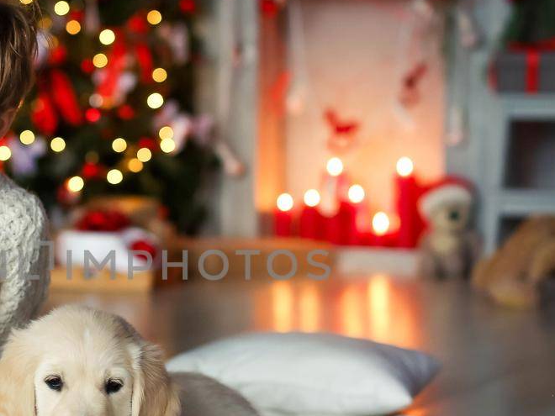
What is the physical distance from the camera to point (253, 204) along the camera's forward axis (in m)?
6.41

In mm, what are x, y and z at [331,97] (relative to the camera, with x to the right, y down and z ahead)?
(249, -512, 6716)

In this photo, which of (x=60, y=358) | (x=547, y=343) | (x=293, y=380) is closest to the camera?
(x=60, y=358)

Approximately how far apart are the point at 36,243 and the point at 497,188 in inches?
158

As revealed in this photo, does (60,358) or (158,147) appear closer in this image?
(60,358)

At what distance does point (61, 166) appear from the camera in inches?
228

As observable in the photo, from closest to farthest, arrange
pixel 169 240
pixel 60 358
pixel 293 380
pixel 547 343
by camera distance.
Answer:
pixel 60 358 → pixel 293 380 → pixel 547 343 → pixel 169 240

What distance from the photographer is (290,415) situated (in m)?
2.91

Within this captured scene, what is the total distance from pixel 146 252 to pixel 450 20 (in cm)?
192

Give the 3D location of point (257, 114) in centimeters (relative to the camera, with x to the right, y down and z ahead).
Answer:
(-9, -42, 639)

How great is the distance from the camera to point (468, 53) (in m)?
6.30

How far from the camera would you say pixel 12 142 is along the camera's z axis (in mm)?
5608

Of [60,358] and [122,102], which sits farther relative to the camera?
[122,102]

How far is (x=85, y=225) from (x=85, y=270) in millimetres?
279

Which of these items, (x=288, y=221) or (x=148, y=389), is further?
(x=288, y=221)

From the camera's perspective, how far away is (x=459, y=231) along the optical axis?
589 centimetres

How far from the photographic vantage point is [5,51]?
1.97 metres

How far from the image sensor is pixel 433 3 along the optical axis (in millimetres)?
6316

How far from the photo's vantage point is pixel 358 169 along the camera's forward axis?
262 inches

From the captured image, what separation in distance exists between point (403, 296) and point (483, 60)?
1.49 m

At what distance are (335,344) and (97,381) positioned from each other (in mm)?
1203

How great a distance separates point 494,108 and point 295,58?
1.04m

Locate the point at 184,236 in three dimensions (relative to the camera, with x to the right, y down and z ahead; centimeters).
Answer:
(-41, 13, 630)
